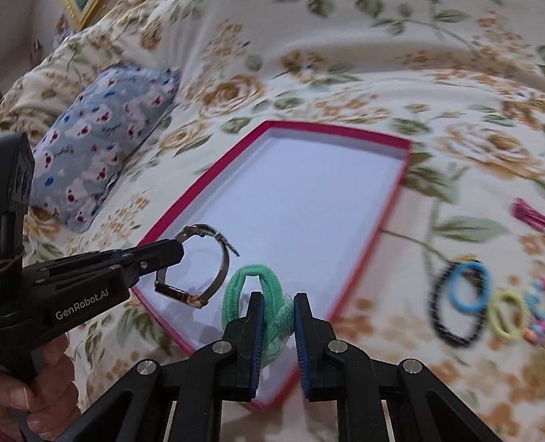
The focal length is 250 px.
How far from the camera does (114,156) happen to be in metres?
0.543

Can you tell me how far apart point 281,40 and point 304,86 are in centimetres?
12.6

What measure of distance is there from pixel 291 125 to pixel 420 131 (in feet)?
0.587

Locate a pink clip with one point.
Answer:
(534, 215)

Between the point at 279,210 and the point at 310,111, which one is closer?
the point at 279,210

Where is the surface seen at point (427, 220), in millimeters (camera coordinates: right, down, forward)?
(141, -2, 195)

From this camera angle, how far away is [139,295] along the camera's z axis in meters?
0.221

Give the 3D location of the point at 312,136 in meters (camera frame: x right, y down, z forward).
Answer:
(0.054, -0.116, 0.320)

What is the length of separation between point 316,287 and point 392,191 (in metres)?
0.104

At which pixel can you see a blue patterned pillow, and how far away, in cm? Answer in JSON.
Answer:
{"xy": [106, 140], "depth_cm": 51.1}

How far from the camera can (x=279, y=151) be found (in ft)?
1.101

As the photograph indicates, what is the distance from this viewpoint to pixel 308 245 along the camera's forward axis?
0.718 feet

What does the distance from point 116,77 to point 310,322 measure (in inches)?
32.98

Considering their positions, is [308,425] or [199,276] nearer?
[308,425]

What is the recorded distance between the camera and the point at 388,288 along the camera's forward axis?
166mm

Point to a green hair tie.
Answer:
(267, 281)

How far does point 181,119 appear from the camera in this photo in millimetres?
614

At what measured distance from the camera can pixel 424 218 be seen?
0.646 ft

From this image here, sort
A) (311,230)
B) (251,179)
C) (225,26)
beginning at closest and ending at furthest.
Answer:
(311,230) → (251,179) → (225,26)

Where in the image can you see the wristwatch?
[222, 272]

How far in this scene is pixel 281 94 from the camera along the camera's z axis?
482 millimetres
